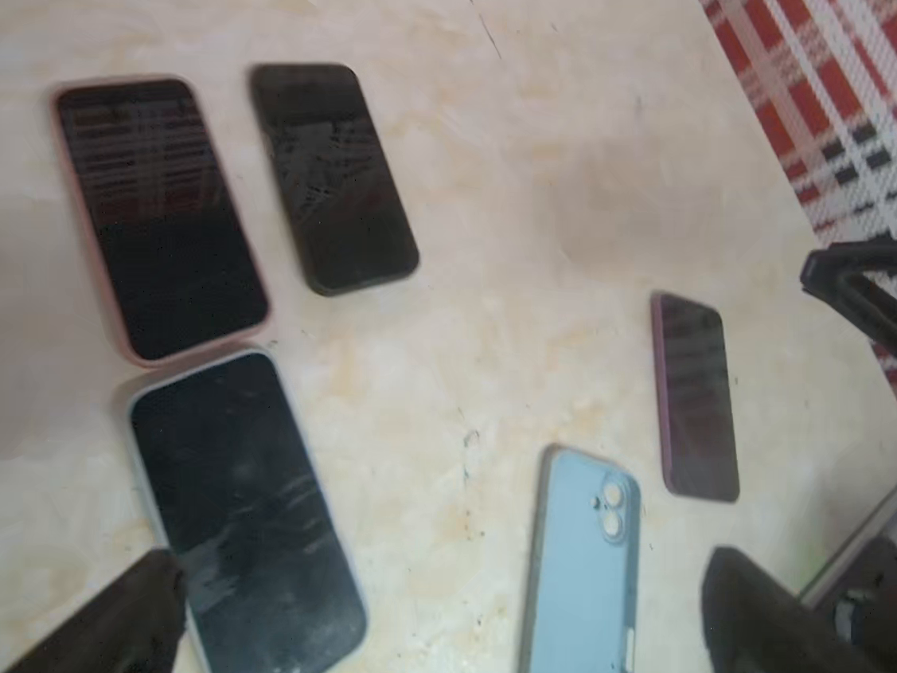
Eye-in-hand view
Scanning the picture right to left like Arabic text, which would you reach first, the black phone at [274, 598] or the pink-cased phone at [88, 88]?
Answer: The black phone
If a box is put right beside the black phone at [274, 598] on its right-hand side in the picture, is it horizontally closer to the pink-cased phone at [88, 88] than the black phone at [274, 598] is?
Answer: No
